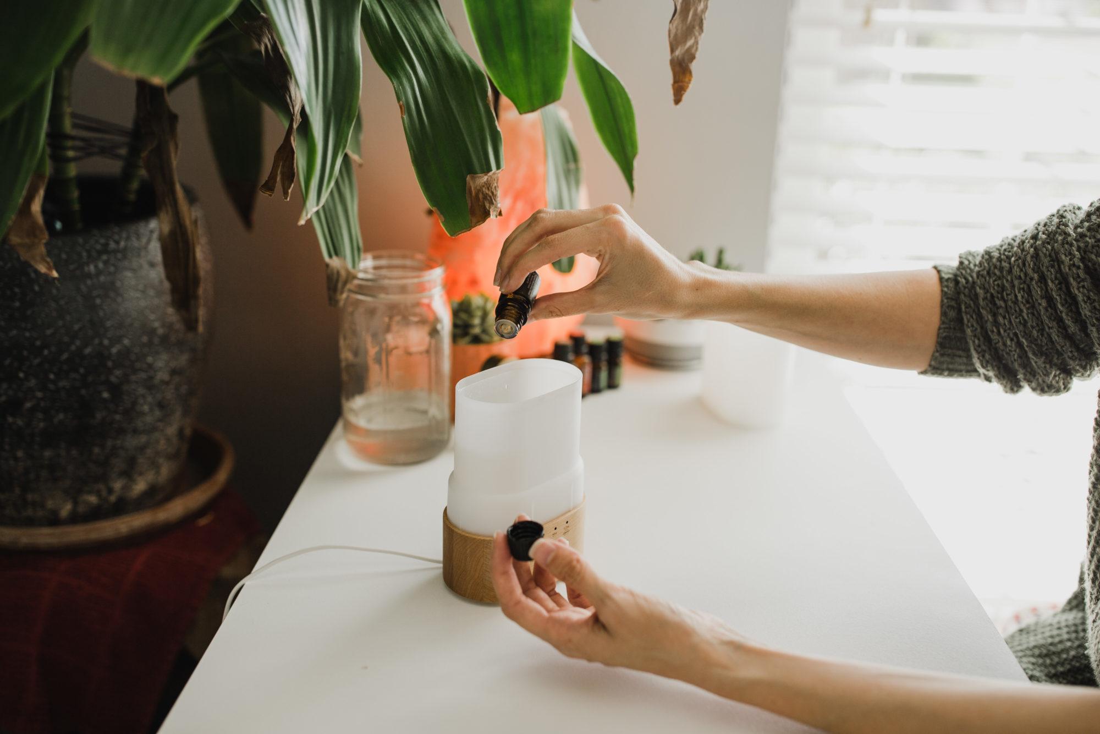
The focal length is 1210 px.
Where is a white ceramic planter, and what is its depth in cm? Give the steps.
Position in the image: (664, 342)
Opposite edges: (615, 323), (702, 348)
Size in the image = √((702 − 615)² + (348 − 323)²) = 91 px
Actual size ≈ 8.8 cm
Distance from the camera = focal length × actual size / size in the image = 1210 × 8.8 / 91 = 117.0 cm
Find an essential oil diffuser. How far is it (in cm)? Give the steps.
Position in the image: (511, 464)
Opposite edges: (469, 596), (544, 361)
Size in the image = √((544 − 469)² + (596 − 361)²) = 247 px
Actual size ≈ 16.2 cm
Distance from the camera = focal length × actual size / size in the image = 1210 × 16.2 / 247 = 79.4 cm
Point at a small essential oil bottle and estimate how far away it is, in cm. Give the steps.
Position in the image: (516, 307)
Opposite edges: (499, 335), (535, 273)
Size in the image = √((535 − 499)² + (335 − 273)²) = 72 px
Actual size ≈ 4.8 cm
Distance from the camera = focal length × actual size / size in the image = 1210 × 4.8 / 72 = 80.7 cm
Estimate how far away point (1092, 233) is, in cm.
84.8
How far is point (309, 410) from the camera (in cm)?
130.1
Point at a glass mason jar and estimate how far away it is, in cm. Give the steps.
Position in the image: (395, 357)
Opposite edges: (395, 463), (397, 250)
Size in the image = √((397 − 395)² + (463 − 250)²) = 213 px
Actual size ≈ 17.5 cm
Distance from the camera = focal length × actual size / size in the image = 1210 × 17.5 / 213 = 99.4 cm
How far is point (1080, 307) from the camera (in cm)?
85.4
